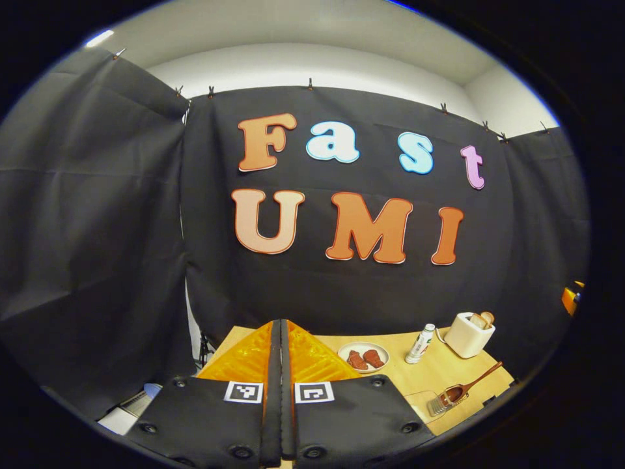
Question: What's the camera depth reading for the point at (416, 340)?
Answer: 58.5 cm.

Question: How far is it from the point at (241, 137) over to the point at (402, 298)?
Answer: 111.0 cm.

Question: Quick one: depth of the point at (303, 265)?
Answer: 86.3 cm.

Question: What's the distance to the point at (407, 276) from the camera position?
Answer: 87.2 cm.

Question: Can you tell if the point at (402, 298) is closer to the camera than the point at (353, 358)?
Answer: No.

